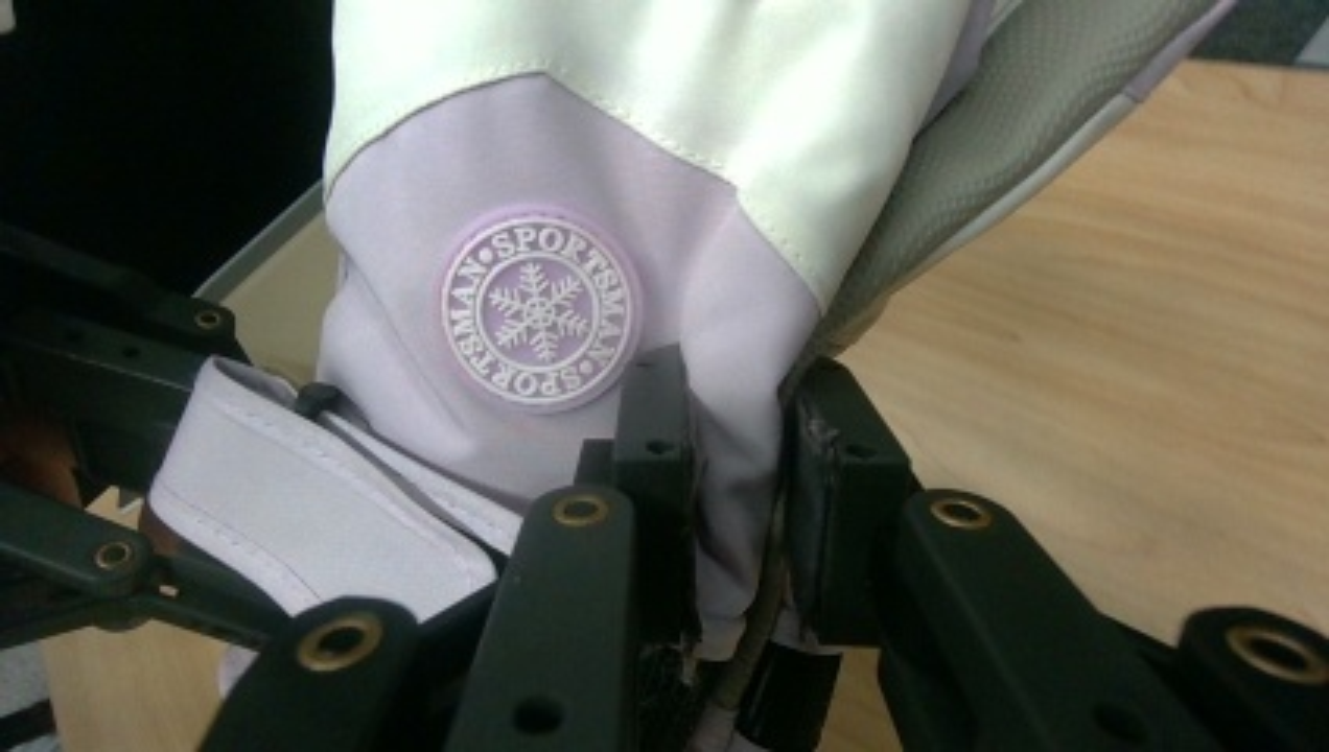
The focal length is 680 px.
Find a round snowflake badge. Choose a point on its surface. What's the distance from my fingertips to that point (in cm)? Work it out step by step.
Where the fingertips would meet: pixel (717, 415), depth ≈ 11.2 cm
Round snowflake badge: pixel (540, 324), depth ≈ 8.9 cm
Forward = object depth - fingertip depth = 8.9 - 11.2 = -2.3 cm
Right of the fingertips ≈ -2.5 cm
Down from the fingertips ≈ -1.3 cm
Distance = √(forward² + right² + down²) = √((-2.3)² + (-2.5)² + (-1.3)²) = 3.6 cm
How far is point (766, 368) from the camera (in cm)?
8.6
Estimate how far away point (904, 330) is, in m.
0.302
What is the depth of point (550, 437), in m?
0.093
